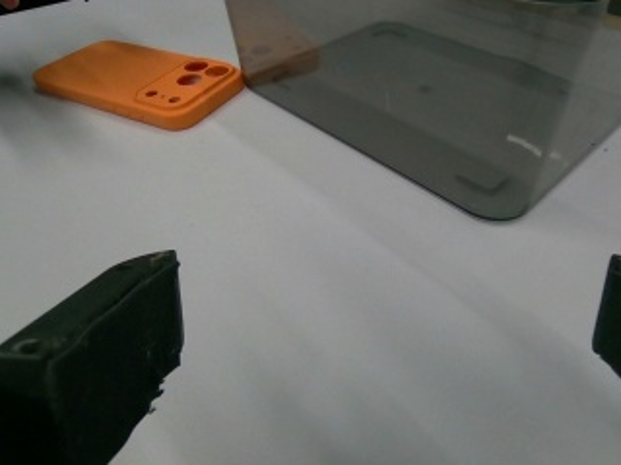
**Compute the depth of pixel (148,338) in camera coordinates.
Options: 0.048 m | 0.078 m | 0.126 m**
0.078 m

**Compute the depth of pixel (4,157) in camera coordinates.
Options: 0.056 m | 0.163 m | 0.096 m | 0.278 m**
0.278 m

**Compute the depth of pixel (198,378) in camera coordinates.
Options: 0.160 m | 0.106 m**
0.160 m

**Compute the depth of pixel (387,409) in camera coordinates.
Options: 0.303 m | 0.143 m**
0.143 m

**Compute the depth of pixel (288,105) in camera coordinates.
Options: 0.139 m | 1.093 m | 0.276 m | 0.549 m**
0.276 m

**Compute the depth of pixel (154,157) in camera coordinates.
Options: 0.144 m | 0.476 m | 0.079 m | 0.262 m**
0.262 m

